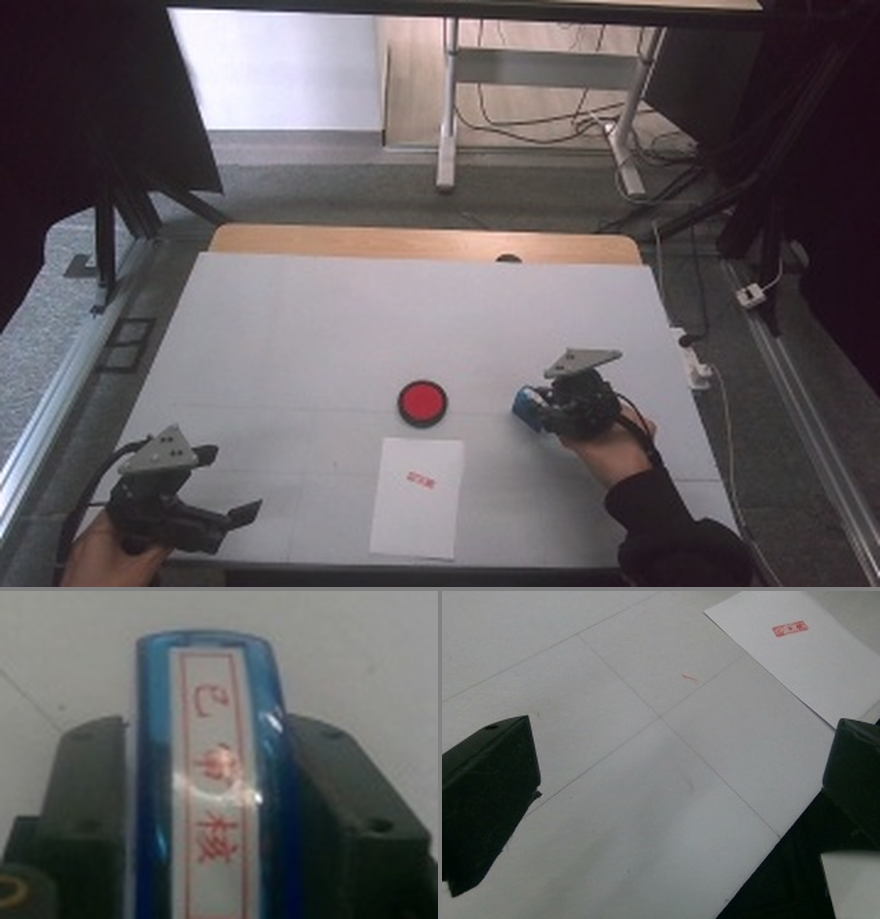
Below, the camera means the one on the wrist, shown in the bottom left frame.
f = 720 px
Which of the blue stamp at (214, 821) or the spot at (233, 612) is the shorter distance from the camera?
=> The blue stamp at (214, 821)
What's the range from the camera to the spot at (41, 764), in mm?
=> 148 millimetres
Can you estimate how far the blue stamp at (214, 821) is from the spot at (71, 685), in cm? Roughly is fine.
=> 8 centimetres
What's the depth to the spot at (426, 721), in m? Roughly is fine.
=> 0.16 metres
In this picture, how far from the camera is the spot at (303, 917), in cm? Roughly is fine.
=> 9 centimetres
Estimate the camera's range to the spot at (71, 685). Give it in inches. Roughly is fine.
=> 6 inches
